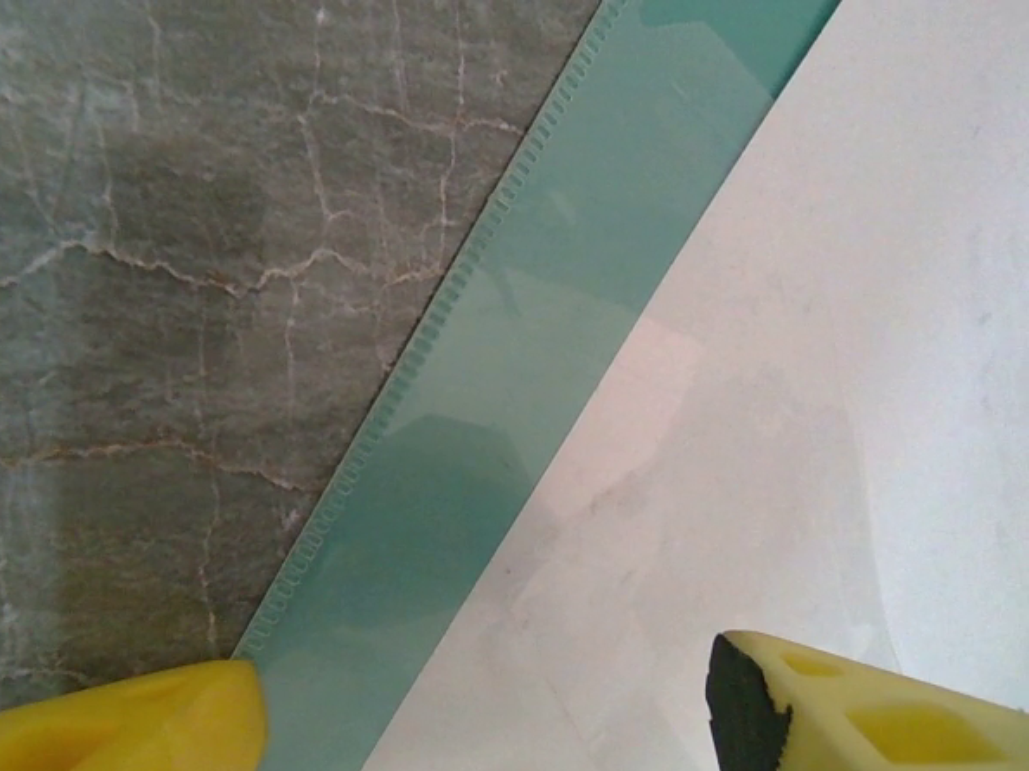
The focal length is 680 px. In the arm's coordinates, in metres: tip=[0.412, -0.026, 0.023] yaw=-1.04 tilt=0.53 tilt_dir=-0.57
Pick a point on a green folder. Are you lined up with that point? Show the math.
Green folder: pixel (658, 102)
Where the gripper would land: (439, 628)
Offset right in the picture ≈ 0.037 m
Offset up in the picture ≈ 0.078 m
Picture right, in the arm's axes = (cos(yaw), sin(yaw)) = (cos(-1.04), sin(-1.04)) = (0.506, -0.862)
Picture up, in the arm's axes = (-sin(yaw), cos(yaw)) = (0.862, 0.506)
Move = offset right × picture right + offset up × picture up = 0.037 × (0.506, -0.862) + 0.078 × (0.862, 0.506) = (0.086, 0.008) m
New position = tip + move = (0.412, -0.026) + (0.086, 0.008) = (0.498, -0.018) m
Length of the move = √(0.086² + 0.008²) = 0.086 m
Lined up (within 0.02 m)? 0.086 ≥ 0.02, so no
